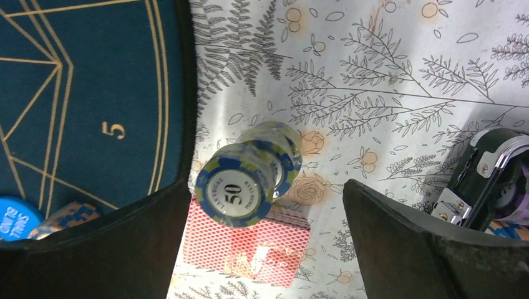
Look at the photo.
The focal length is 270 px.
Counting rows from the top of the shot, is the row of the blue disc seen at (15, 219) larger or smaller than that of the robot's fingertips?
larger

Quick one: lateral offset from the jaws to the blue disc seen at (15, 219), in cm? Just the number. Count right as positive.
-21.6

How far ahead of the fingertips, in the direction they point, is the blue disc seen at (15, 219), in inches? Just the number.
0.8

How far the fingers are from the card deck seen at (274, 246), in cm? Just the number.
7.7

